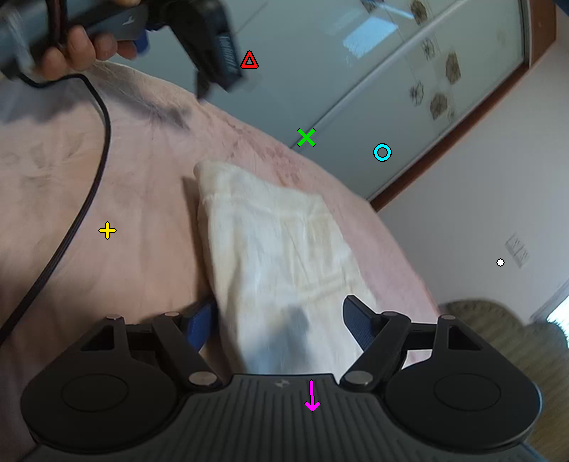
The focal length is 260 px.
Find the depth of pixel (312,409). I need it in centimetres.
4.8

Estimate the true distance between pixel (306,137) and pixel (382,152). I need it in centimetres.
55.7

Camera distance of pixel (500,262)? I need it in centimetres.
116.1

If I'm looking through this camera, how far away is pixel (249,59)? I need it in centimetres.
63.5

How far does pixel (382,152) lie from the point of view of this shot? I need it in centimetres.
130.7

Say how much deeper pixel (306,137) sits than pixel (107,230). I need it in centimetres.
83.7

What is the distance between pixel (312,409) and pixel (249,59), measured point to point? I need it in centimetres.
82.1

